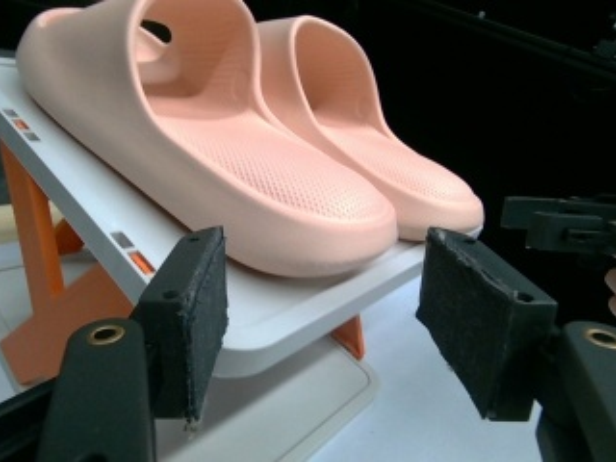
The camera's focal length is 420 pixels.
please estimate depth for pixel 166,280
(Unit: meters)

0.074

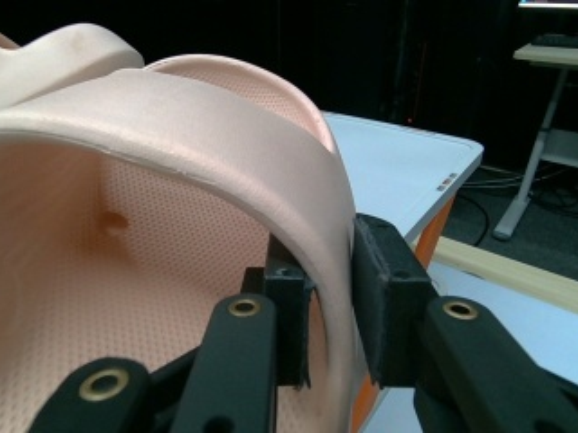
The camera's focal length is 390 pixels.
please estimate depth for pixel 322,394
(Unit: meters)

0.091

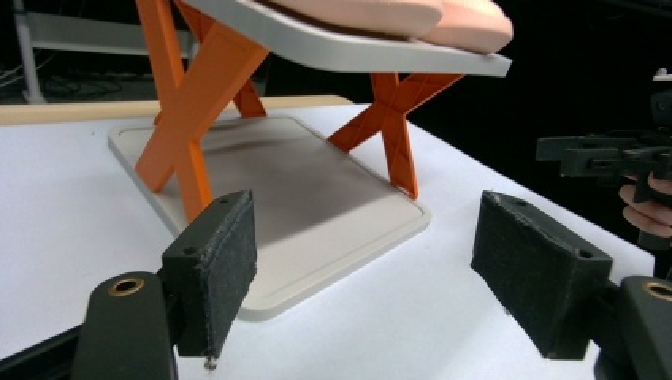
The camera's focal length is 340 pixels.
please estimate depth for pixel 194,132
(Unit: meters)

0.201

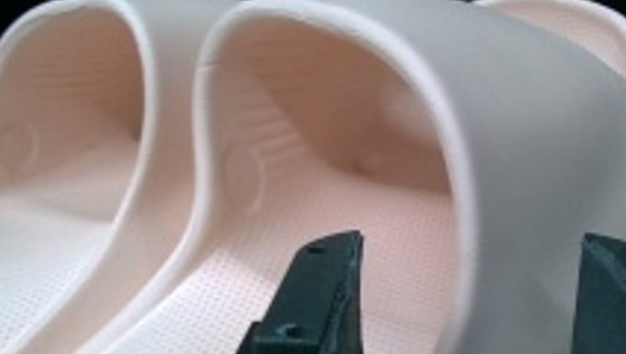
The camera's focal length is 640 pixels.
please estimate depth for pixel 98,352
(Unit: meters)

0.149

